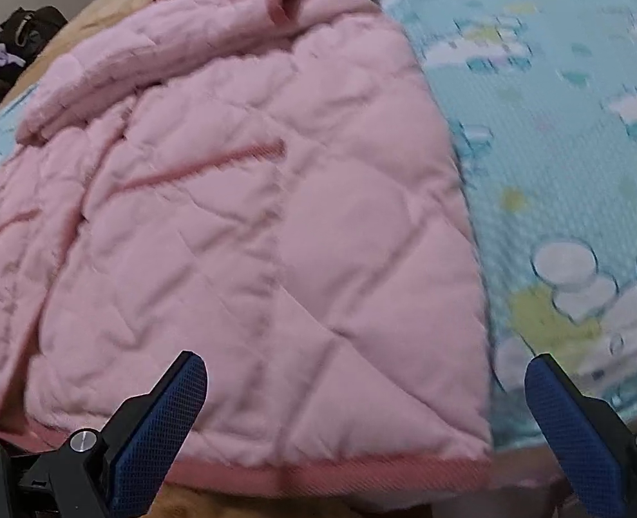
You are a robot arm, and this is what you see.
Give me the range from the camera to the point at <212, 67>.
33.1 cm
Say whether the point at <581, 304> is located less than 8 cm from the camera that shot this. Answer yes or no.
no
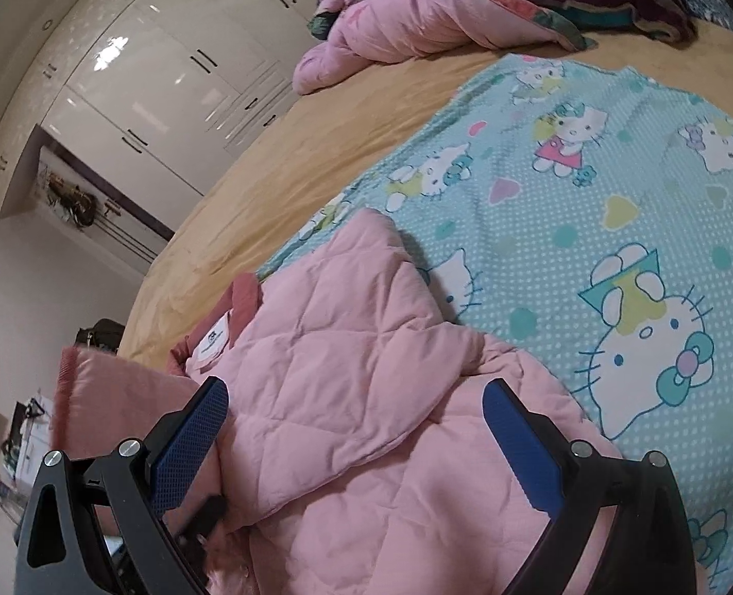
Give me the range from the camera to the point at <435, 372>.
17.9 cm
Say whether the point at <272, 169> is located less than 190 cm from the camera that shot this. Answer yes or no.
yes
